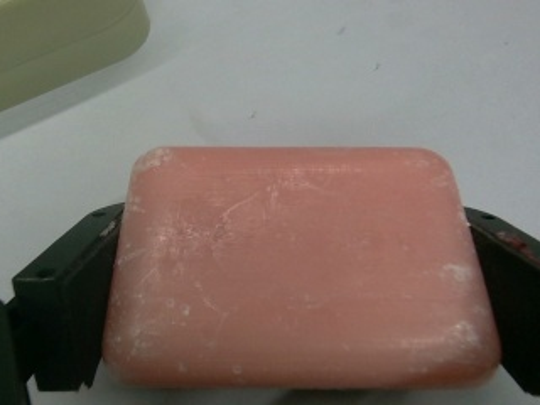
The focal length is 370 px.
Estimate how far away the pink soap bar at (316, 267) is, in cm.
7.3
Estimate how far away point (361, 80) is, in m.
0.133
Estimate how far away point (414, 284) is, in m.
0.069
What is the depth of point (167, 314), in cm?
6.6
